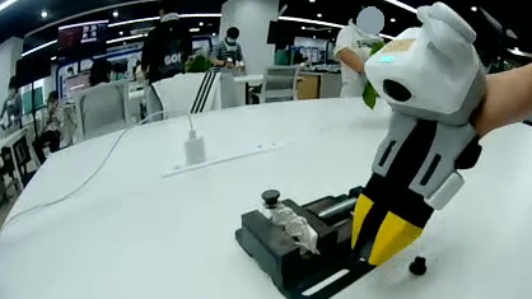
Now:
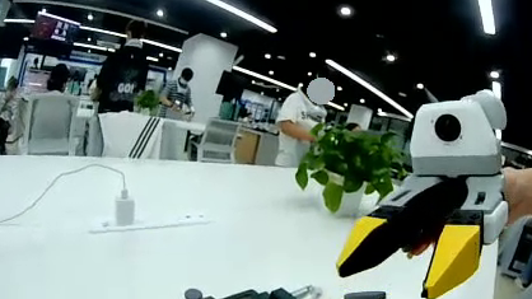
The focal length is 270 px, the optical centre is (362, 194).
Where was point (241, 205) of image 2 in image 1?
[311, 130]
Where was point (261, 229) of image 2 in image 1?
[335, 147]
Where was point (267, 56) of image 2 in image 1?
[312, 0]
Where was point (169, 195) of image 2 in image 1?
[238, 133]
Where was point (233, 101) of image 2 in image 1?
[286, 48]
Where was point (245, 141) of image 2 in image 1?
[305, 83]
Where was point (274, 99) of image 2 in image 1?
[327, 41]
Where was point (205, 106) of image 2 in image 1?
[258, 59]
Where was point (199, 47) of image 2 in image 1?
[239, 7]
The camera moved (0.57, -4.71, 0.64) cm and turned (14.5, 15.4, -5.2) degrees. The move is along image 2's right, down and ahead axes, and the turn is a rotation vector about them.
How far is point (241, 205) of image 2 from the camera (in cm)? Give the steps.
In image 1: (311, 130)
Lens distortion: too large to triangulate
Estimated depth: about 67.8 cm
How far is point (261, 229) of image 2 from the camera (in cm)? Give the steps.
In image 1: (335, 147)
Lens distortion: too large to triangulate
Estimated depth: about 56.8 cm
